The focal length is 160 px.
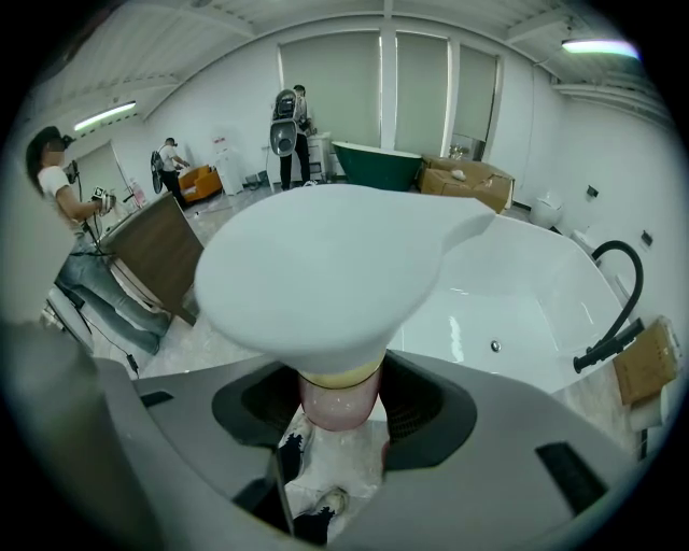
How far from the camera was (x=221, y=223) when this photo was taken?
1742 millimetres

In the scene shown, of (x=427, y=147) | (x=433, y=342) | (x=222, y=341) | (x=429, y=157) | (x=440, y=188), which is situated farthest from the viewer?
(x=427, y=147)

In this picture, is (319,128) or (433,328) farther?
(319,128)

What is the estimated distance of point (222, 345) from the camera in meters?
0.718

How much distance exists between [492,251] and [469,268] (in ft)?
0.447

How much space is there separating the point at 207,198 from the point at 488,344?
4.404m

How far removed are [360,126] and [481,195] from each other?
1.981m

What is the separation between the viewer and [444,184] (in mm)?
1195

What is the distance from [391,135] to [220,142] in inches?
109.98

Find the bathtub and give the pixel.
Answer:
(518, 290)

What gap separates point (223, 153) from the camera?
2004 millimetres

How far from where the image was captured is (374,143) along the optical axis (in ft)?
6.947

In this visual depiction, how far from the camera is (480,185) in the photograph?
3.686ft

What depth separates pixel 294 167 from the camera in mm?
2083

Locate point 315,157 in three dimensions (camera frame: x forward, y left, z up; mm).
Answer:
(1939, 398, 1572)

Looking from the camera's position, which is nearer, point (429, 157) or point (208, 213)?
point (429, 157)

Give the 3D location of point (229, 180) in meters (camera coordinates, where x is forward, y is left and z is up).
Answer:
(2.308, 2.053, 1.643)

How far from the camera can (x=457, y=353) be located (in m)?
0.544
